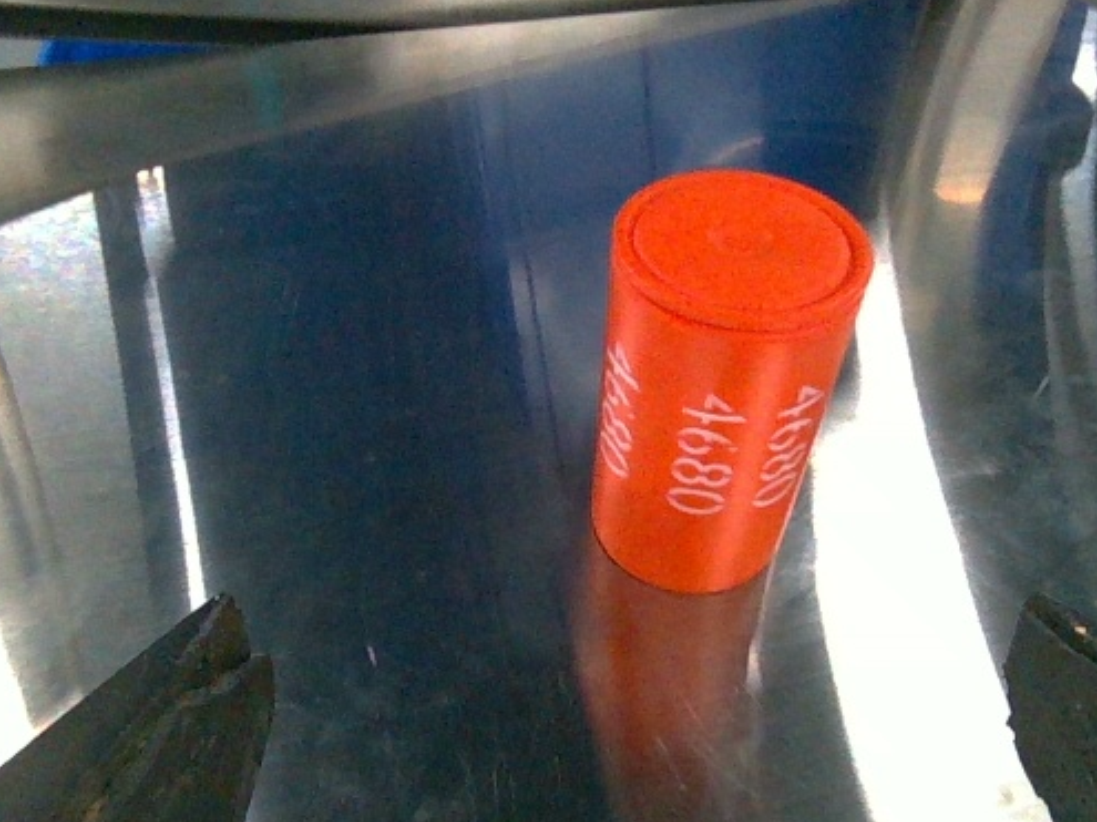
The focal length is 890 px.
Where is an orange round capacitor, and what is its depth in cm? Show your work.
Location: (741, 269)
Endpoints: (604, 372), (830, 390)
Span in pixels = √((830 − 604)² + (390 − 372)²) = 227 px
Real span ≈ 4.3 cm
Depth = focal length × real span / span in pixels = 890 × 4.3 / 227 = 16.9 cm
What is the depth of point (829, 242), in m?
0.160
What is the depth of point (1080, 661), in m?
0.087
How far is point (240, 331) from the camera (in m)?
0.279
